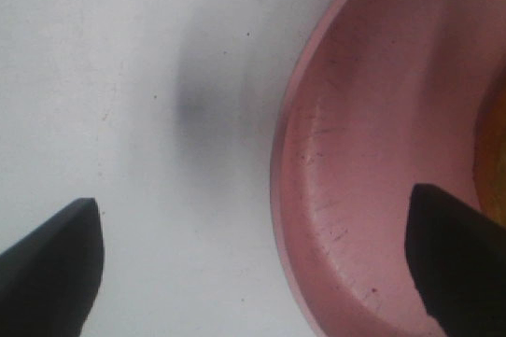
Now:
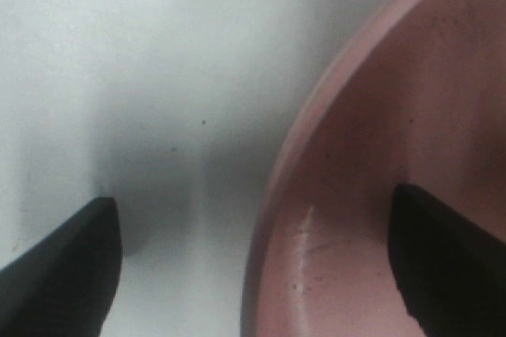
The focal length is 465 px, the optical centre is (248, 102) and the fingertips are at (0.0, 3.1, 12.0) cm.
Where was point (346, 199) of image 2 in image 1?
[343, 95]
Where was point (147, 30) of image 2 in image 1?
out of view
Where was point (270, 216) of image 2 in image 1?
[288, 109]
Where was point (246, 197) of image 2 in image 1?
[273, 92]
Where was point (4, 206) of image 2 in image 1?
[101, 85]
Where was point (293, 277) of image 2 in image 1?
[303, 150]
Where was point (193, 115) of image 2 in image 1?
[241, 28]
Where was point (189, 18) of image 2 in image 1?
out of view
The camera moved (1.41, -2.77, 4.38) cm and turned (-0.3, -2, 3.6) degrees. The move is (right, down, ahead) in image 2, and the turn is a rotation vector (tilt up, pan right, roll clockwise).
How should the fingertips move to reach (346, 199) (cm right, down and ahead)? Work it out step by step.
Match in image 1: (343, 95)
Lens distortion: small
Corrected for the turn = (343, 95) rotated by (0.3, 2, -3.6) degrees = (359, 86)
Disparity in y = 86 - 199 = -113 px
Pixels from centre = 86 - 102 = -16 px
Depth = (focal length * move down - pixels from centre * move ahead) / disparity = (465 * (-2.77) - (-16) * 4.38) / (-113) = (-1288.05 - (-70.08)) / (-113) = -1217.97 / (-113) = 10.8 cm
Right of the camera = (x - centre x) * depth / focal length = (346 - 248) * 10.8 / 465 = 2.3 cm
Down from the camera = (y - centre y) * depth / focal length = (199 - 102) * 10.8 / 465 = 2.3 cm
Offset = (right, down, depth) - fingertips = (2.3, 2.3, 10.8) - (0.0, 3.1, 12.0) = (2.3, -0.8, -1.2) cm
Would closing now pinch that exact spot? maybe
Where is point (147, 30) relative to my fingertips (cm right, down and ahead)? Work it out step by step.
Match in image 1: out of view, so can't triangulate
Depth by eye ~ 10.2 cm
Right of the camera = (x - centre x) * depth / focal length = (147 - 248) * 10.2 / 465 = -2.2 cm
Down from the camera = (y - centre y) * depth / focal length = (30 - 102) * 10.2 / 465 = -1.6 cm
Offset = (right, down, depth) - fingertips = (-2.2, -1.6, 10.2) - (0.0, 3.1, 12.0) = (-2.2, -4.7, -1.8) cm
Would closing now pinch that exact spot? no
